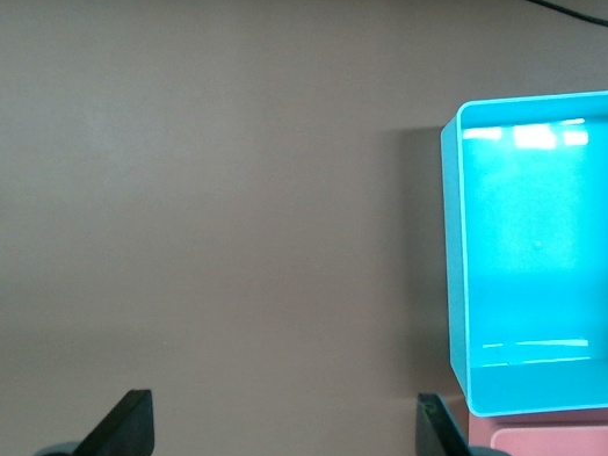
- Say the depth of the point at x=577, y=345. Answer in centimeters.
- 53.7 centimeters.
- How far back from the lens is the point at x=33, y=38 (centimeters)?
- 54.5 centimeters.
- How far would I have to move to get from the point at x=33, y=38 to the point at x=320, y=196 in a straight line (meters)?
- 0.390 meters.
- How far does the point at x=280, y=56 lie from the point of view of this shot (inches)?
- 21.0 inches.
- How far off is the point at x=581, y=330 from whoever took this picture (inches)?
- 21.1 inches.
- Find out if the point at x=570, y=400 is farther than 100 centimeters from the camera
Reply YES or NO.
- NO.
